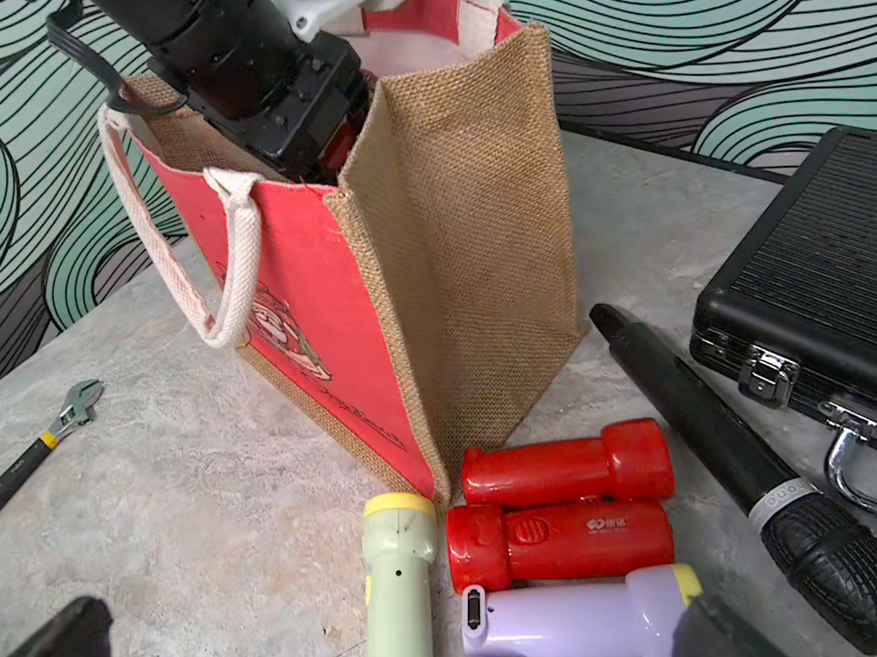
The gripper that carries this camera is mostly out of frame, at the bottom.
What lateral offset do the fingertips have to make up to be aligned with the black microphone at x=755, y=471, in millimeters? 203 to the right
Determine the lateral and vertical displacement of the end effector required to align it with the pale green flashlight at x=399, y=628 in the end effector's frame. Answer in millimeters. 9 to the right, then 203 down
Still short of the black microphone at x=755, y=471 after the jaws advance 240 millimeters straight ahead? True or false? False.
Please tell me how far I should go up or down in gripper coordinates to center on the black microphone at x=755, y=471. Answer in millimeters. 126 down
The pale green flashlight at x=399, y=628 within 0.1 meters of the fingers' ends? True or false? False.
